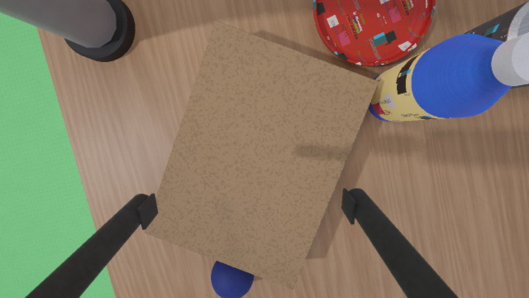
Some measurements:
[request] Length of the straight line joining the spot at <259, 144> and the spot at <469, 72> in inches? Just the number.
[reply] 7.2
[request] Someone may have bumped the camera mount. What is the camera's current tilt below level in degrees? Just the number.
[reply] 85
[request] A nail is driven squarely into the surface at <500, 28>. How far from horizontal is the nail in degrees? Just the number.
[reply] 0
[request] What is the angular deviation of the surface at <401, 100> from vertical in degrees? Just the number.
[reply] 0
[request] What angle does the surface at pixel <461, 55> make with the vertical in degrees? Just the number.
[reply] 30
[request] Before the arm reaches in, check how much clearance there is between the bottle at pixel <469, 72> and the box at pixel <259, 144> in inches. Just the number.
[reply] 0.4
